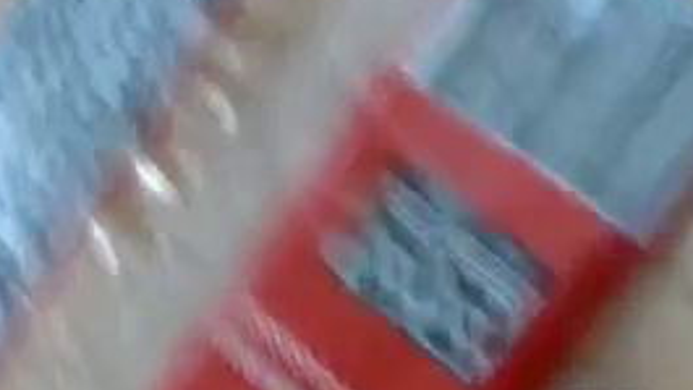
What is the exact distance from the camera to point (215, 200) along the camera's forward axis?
13.8 cm

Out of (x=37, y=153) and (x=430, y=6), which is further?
(x=37, y=153)

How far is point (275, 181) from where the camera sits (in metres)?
0.133

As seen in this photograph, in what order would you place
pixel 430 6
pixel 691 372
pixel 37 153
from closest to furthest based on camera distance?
pixel 691 372, pixel 430 6, pixel 37 153

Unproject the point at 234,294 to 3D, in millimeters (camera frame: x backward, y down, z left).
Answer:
(-131, 15, 16)

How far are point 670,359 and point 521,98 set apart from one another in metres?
0.041

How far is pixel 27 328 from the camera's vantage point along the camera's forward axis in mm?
147

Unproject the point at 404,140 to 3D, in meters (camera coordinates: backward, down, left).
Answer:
(-0.123, -0.008, -0.009)

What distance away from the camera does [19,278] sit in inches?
5.90

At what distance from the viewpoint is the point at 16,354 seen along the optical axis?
5.80 inches

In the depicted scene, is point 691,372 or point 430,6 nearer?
point 691,372

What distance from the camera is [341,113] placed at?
131 mm

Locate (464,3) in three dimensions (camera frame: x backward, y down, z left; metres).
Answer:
(-0.124, -0.027, -0.017)

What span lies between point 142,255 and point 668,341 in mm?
82

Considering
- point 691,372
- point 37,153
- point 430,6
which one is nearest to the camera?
point 691,372

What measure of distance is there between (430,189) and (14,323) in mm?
74

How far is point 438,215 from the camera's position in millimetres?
117

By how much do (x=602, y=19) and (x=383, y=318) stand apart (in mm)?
50

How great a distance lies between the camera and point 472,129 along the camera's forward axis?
0.388 ft

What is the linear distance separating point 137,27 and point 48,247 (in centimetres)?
3.8

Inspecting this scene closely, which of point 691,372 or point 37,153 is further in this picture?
point 37,153

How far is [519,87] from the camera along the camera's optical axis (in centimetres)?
11.7
